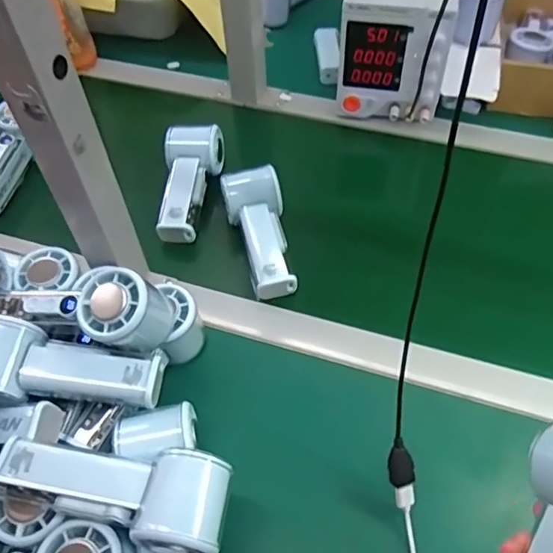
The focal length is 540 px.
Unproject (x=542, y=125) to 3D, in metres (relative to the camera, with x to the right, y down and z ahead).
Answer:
(0.351, -0.198, 0.706)

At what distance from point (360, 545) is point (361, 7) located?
0.539 meters

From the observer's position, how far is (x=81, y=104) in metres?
0.398

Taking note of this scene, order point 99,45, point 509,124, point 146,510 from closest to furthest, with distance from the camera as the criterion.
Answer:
point 146,510, point 509,124, point 99,45

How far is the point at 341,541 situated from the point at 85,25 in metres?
0.753

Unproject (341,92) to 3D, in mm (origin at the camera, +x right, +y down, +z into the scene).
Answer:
(83, -235, 691)

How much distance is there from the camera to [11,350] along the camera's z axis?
0.420 meters

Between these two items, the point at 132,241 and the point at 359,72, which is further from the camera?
the point at 359,72

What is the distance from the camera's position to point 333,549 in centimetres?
41.1

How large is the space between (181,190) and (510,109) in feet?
1.498

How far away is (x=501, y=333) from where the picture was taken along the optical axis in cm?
90.0

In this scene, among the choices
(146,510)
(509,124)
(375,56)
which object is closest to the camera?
(146,510)

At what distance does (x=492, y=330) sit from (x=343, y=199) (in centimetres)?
34.7

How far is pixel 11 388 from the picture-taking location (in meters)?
0.412

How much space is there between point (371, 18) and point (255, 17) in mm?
147

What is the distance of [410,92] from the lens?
0.664 metres

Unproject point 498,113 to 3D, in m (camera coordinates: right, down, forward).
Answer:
(0.298, -0.218, 0.721)

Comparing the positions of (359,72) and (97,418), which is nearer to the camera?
(97,418)

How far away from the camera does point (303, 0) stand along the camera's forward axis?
0.913m

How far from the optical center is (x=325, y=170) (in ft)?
2.604

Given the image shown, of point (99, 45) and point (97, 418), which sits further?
point (99, 45)

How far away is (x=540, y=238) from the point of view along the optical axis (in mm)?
852

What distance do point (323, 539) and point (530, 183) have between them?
0.649 meters
